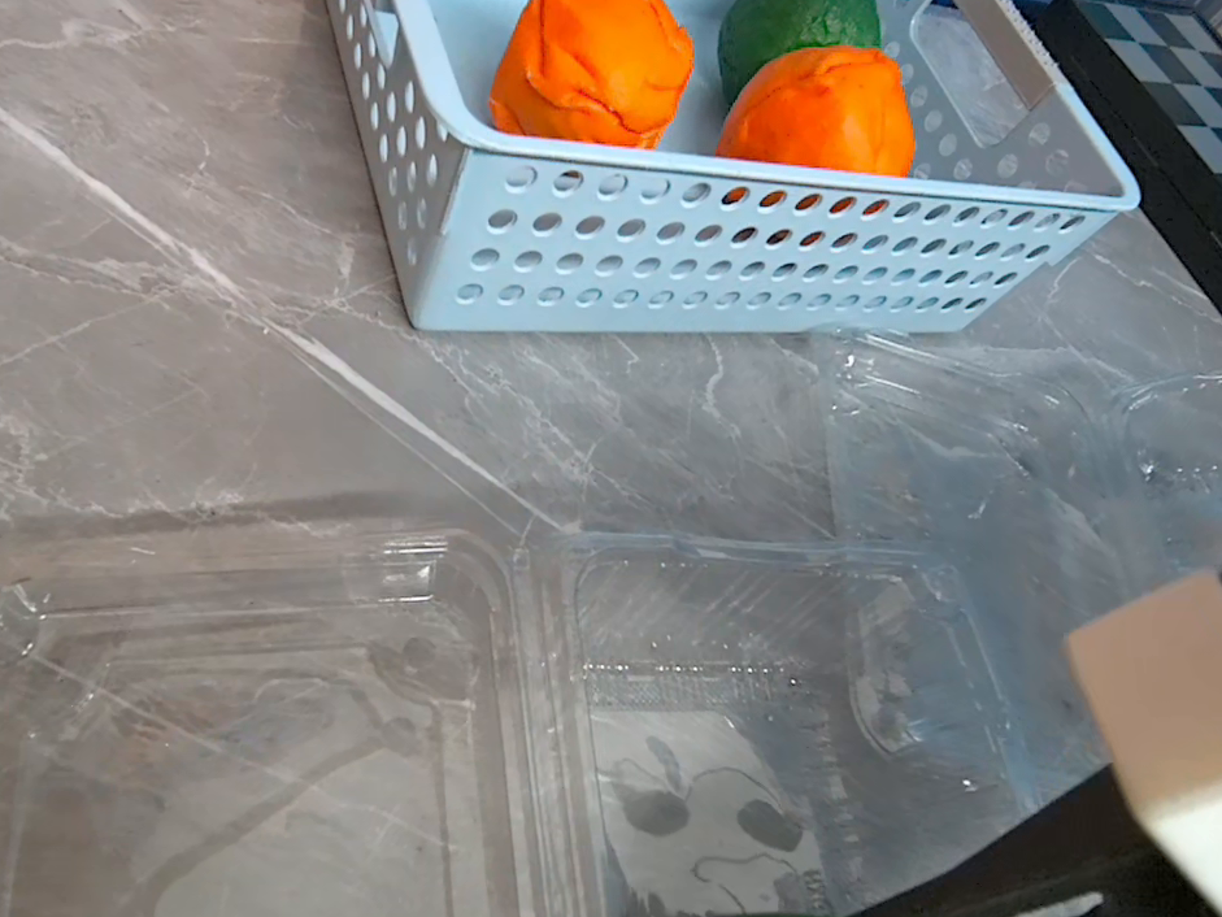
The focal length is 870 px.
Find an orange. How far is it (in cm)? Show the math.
Pixel: (592, 70)
Edges: (516, 28), (678, 101)
Span in the image = sqrt((678 - 516)^2 + (101 - 28)^2) = 178 px
Real span: about 6.6 cm
Distance from the camera = focal length * real span / span in the image = 870 * 6.6 / 178 = 32.3 cm
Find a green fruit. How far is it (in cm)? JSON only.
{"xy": [809, 0], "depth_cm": 37.5}
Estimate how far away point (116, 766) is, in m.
0.206
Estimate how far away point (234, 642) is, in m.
0.228
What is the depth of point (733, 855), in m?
0.248
